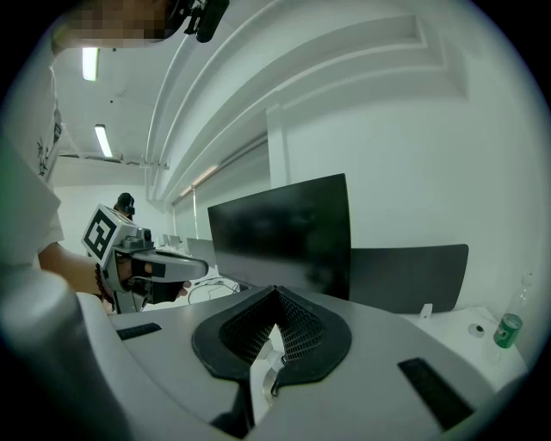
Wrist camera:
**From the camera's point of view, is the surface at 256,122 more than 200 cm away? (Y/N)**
N.

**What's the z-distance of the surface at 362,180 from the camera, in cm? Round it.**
Roughly 42 cm.

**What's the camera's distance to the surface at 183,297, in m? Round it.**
It's about 0.56 m away.

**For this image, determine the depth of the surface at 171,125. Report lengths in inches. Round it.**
33 in.

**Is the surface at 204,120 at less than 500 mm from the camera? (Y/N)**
N.

